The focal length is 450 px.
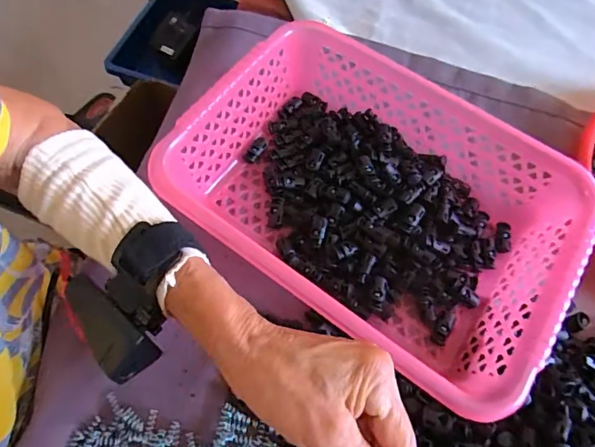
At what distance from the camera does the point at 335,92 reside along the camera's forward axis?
43.9 cm

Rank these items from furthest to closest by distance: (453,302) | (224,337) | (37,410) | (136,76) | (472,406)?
1. (136,76)
2. (453,302)
3. (37,410)
4. (472,406)
5. (224,337)

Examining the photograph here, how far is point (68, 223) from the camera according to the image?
28.7cm

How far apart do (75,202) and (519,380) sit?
0.30 metres

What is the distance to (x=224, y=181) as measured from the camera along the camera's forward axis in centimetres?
41.7

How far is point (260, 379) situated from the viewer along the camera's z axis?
23.5 centimetres

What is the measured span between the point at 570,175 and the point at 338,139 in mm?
193

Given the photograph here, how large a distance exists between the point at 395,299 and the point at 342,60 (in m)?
0.22

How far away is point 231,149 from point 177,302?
0.611 feet

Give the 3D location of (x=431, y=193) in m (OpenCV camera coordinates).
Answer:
(0.118, -0.028, 0.395)

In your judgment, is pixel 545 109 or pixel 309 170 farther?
pixel 545 109

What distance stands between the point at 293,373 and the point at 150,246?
10.8cm

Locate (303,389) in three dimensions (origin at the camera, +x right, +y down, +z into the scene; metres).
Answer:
(0.003, 0.081, 0.231)

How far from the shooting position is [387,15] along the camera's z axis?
51.9cm

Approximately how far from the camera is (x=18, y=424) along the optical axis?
325 millimetres

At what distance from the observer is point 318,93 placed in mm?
448

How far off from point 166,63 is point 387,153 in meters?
0.57

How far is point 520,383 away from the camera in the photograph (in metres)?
0.29

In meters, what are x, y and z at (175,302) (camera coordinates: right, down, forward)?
(-0.072, 0.046, 0.270)

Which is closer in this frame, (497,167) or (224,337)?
(224,337)

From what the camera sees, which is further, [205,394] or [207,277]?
[205,394]

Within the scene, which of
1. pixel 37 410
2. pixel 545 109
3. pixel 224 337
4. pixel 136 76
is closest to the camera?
pixel 224 337

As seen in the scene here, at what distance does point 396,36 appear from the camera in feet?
1.66
